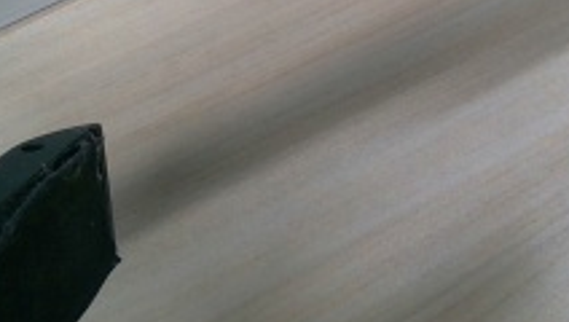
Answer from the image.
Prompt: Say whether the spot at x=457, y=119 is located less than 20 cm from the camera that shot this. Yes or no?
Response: yes

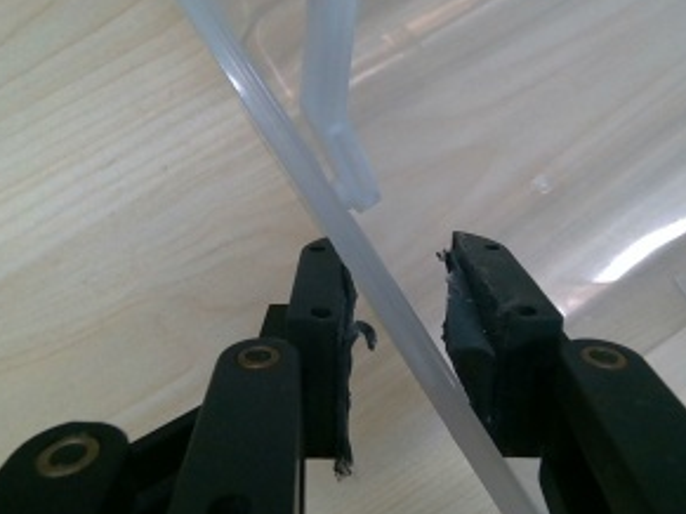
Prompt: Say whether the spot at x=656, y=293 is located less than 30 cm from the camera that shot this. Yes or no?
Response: yes

